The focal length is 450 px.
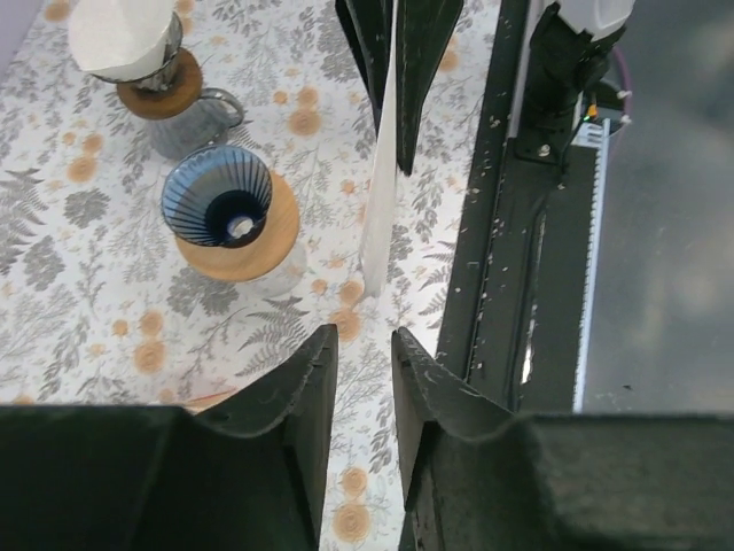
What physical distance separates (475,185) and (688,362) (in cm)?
32.7

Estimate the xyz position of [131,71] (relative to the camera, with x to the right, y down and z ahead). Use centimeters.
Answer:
(-23.8, -20.9, 44.5)

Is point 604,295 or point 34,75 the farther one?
point 34,75

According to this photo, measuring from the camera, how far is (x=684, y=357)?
51.3 centimetres

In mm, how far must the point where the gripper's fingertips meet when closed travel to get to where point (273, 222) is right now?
291

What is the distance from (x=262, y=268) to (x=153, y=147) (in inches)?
13.17

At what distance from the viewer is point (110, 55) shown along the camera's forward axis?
44.0 cm

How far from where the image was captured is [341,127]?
617 millimetres

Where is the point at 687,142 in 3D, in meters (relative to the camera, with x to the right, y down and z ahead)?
(0.424, -0.182, 0.588)

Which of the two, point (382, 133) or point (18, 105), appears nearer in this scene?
point (382, 133)

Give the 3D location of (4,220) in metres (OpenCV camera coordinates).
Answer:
(-0.493, -0.079, 0.597)

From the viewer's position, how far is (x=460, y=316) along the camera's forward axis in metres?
0.542

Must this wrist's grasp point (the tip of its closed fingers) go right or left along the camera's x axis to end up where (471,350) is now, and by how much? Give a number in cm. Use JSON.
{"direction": "right", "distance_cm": 12.4}

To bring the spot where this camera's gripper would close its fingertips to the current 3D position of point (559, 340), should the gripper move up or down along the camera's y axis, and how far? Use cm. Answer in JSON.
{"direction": "down", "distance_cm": 5.2}

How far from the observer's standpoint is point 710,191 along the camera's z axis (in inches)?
22.38

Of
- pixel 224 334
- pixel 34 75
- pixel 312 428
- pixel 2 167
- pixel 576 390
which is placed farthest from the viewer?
pixel 34 75

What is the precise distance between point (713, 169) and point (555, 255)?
0.811 ft

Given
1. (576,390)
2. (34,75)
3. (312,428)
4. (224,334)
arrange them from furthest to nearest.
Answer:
(34,75)
(224,334)
(576,390)
(312,428)

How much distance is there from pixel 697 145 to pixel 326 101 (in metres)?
0.504

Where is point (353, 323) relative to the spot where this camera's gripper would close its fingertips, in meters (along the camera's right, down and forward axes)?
(-0.016, 0.033, 0.392)

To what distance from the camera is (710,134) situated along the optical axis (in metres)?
0.590

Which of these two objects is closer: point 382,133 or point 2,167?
point 382,133

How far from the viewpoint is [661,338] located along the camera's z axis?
0.520m

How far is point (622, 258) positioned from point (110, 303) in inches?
25.23

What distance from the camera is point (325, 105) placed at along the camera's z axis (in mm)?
628

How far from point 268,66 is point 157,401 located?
484mm

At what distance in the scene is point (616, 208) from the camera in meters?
0.567
